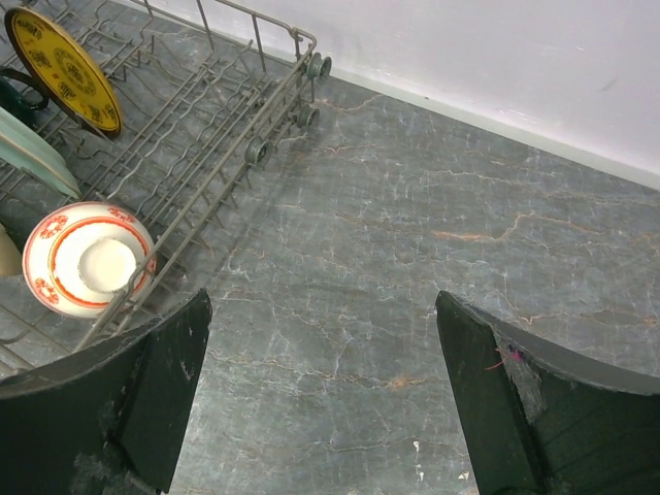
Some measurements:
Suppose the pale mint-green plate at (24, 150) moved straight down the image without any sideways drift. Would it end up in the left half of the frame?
yes

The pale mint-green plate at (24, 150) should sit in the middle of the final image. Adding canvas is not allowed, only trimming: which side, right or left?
right

